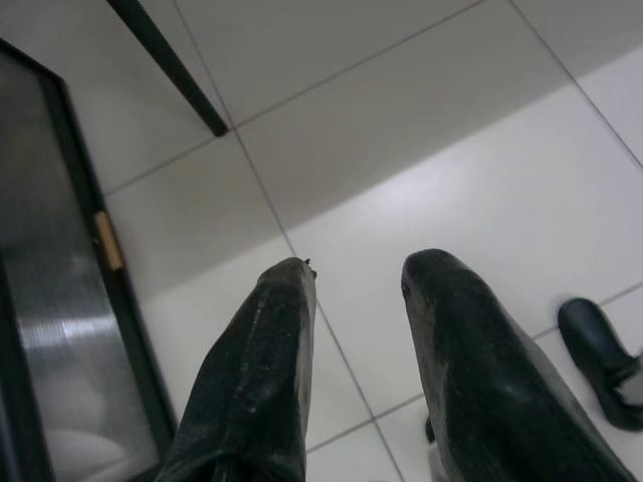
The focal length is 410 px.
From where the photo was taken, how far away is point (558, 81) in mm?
739

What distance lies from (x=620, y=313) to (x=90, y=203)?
91.1 centimetres

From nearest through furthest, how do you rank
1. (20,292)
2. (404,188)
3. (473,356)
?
(473,356)
(20,292)
(404,188)

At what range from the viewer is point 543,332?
630 mm

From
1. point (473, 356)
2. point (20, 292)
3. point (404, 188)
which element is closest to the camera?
point (473, 356)

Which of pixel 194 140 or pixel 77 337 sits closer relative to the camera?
pixel 77 337

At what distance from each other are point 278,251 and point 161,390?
12.07 inches

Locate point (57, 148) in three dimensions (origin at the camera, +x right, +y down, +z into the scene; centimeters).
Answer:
(-49.9, -17.1, 76.1)

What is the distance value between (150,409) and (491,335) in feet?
2.32

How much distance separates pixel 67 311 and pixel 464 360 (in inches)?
26.58

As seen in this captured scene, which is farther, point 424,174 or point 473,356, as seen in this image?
point 424,174

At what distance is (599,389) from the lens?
1.970ft

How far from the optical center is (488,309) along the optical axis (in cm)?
6.6

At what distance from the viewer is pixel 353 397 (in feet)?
2.10

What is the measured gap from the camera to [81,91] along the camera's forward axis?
0.94m

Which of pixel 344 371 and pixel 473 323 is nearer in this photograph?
pixel 473 323

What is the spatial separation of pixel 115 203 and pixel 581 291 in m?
0.87

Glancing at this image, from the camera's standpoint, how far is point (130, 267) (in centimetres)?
79.0

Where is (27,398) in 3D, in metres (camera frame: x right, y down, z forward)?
(-0.353, 0.189, 0.485)

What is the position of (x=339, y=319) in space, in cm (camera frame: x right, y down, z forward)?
(2.3, 13.2, 67.4)

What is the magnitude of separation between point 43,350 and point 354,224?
492 mm

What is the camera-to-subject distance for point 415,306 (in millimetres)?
89

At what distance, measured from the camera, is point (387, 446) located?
61.6 centimetres
